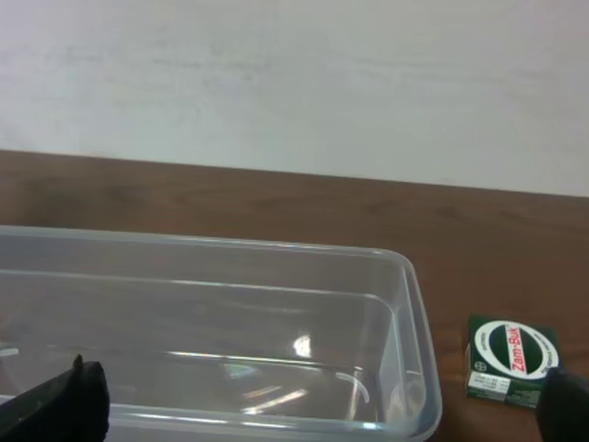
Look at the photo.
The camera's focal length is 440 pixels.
### Could the gripper sweep through the whole right half of the photo and hit the green Zam-Buk box located at (512,351)?
yes

### If I flick the green Zam-Buk box located at (512,351) sideways toward whichever left-or-right border of the image is farthest, does it go left or right?
left

